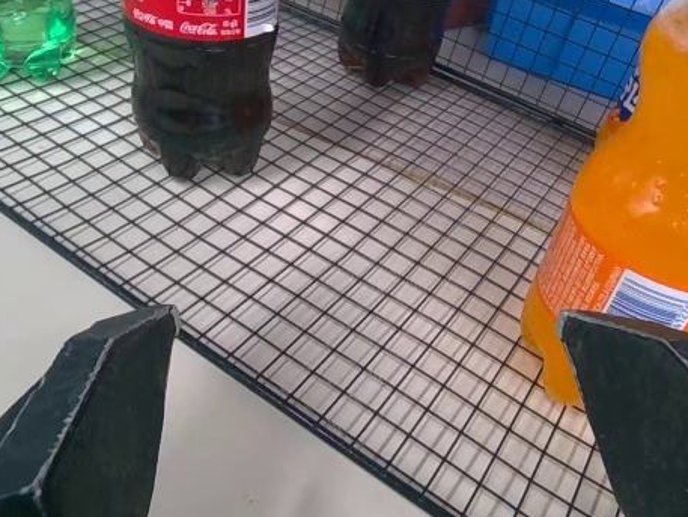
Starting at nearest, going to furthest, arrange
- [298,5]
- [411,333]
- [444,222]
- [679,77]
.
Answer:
[679,77] → [411,333] → [444,222] → [298,5]

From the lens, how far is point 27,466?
58mm

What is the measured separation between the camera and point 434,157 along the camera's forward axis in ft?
1.028

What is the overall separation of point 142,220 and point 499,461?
161 millimetres

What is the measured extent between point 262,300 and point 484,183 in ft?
0.467

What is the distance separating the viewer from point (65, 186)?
24.5 cm

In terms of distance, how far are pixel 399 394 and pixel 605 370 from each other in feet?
0.375

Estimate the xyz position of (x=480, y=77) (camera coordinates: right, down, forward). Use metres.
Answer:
(0.087, -0.115, 0.382)

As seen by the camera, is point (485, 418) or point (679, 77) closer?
point (679, 77)

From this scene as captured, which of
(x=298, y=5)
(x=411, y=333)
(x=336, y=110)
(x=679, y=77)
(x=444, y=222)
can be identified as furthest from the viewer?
(x=298, y=5)

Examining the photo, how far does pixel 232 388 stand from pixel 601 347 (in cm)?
12.5

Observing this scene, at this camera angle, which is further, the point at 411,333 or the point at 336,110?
the point at 336,110

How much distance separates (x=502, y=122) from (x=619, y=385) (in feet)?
0.951

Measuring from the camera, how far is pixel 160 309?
0.323ft

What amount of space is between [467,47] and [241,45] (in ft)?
0.670

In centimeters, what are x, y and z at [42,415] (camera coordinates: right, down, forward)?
(-3.3, 1.7, 6.4)

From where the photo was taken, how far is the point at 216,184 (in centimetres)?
26.6

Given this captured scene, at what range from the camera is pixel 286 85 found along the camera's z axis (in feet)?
1.131

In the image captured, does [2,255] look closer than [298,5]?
Yes

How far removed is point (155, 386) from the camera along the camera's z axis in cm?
8.9

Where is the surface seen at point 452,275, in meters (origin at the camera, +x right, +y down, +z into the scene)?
(0.045, 0.007, 0.249)

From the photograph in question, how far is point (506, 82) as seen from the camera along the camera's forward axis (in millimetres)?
383

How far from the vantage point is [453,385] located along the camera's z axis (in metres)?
0.207
